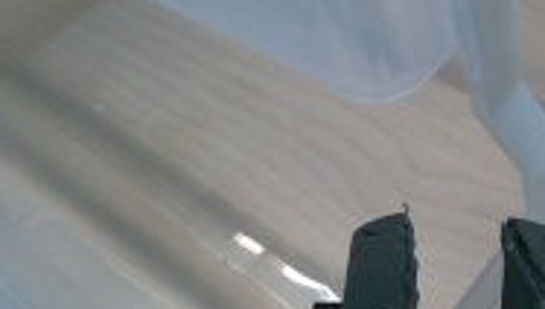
[request] What's the camera's distance to the spot at (275,278)?
[reply] 23.7 cm.
[request] Tell me the distance between the spot at (234,266) and the spot at (109,275).
[reply] 5.3 cm.
[request] How far from the camera would you say the spot at (109,275) is?
[reply] 26.5 cm.
[request] Guess how far the spot at (406,185) is from the lens.
[reply] 24.4 cm.
[request] Which one's nearer, the spot at (115,190) or the spot at (10,106)?
[reply] The spot at (115,190).
[request] Quick one: depth of the spot at (234,266)?
[reply] 24.7 cm.
